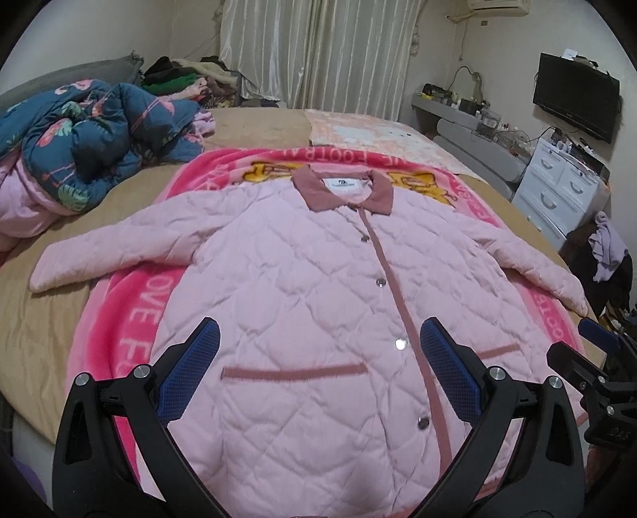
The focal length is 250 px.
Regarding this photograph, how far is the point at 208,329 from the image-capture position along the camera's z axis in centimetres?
9.9

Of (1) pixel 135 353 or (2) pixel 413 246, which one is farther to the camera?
(2) pixel 413 246

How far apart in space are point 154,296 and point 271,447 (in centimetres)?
26.0

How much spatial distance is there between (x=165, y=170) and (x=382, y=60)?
2654 mm

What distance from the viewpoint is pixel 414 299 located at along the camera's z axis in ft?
1.032

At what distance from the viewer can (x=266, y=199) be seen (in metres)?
0.464

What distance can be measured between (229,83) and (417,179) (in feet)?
6.874

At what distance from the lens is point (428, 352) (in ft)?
0.325

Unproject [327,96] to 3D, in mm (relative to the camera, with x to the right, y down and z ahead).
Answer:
(108, -1751, 2338)

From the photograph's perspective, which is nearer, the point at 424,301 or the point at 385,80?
the point at 424,301

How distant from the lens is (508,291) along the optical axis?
13.29 inches

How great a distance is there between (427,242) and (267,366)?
35.1 cm

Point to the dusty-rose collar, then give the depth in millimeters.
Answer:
[342, 191], 540 millimeters

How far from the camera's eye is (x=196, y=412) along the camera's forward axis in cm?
16.8

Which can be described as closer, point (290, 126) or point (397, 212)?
point (397, 212)

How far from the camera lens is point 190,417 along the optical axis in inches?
6.37

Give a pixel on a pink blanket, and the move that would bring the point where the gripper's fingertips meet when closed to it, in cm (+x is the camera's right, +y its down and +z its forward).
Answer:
(131, 319), offset (-25.3, 5.5, 12.3)

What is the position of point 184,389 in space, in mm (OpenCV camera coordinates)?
(-50, 51, 71)

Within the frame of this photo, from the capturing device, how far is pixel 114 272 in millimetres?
301

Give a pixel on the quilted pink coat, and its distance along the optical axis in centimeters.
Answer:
(319,319), 27.4 centimeters
